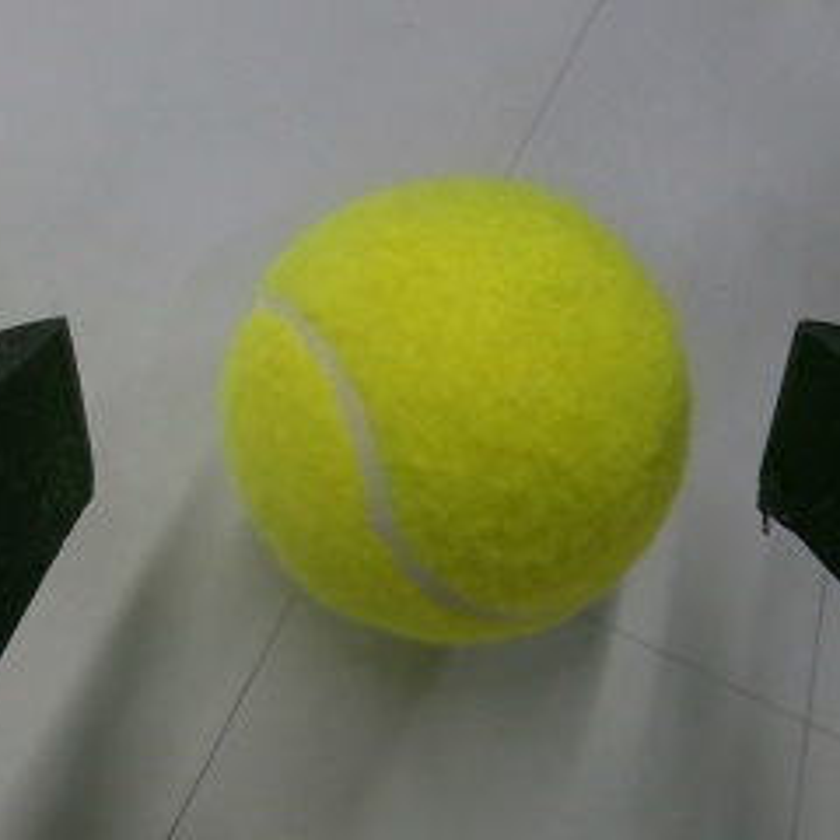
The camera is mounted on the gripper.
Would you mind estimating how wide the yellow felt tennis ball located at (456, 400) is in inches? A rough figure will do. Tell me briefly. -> roughly 2 in
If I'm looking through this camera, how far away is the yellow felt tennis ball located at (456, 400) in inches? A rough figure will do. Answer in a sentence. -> I'd estimate 3 in.
